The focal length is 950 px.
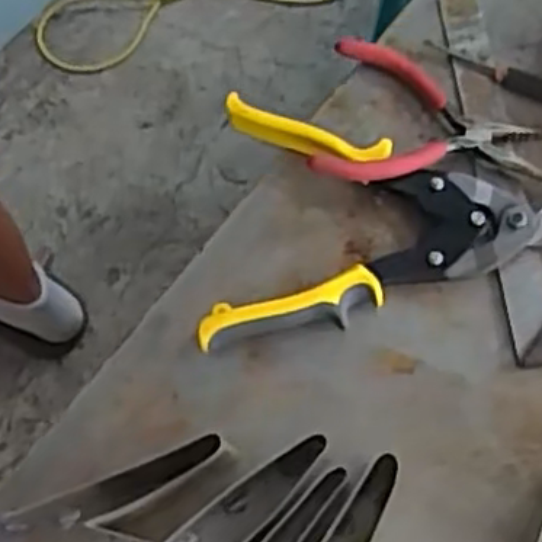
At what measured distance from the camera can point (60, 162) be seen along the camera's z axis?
4.691 feet

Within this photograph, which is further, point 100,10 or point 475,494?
point 100,10

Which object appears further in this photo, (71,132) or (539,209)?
(71,132)

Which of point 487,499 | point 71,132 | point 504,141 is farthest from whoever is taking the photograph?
point 71,132

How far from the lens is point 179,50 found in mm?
1460

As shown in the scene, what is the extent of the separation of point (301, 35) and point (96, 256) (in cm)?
45.9

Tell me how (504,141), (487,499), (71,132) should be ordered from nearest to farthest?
(487,499)
(504,141)
(71,132)

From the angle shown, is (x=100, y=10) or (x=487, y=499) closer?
(x=487, y=499)

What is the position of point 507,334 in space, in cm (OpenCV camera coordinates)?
(13.6, 3.7, 53.8)

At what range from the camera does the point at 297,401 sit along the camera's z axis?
1.773 ft

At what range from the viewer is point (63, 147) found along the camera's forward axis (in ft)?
4.686

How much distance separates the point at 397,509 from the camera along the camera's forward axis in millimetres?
511

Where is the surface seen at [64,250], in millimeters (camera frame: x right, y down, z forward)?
(-291, -30, 1387)

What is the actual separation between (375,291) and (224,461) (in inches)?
4.92

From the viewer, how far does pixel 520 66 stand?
594 millimetres

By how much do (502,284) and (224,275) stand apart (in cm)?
16.5

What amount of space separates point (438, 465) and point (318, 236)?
0.155m

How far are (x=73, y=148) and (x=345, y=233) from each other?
92.0 centimetres

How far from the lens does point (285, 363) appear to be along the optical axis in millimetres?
553

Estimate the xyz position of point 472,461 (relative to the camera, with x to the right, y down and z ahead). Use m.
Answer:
(0.111, 0.104, 0.517)

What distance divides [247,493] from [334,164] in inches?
7.48

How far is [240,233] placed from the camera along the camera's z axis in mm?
585

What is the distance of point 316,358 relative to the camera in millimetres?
552
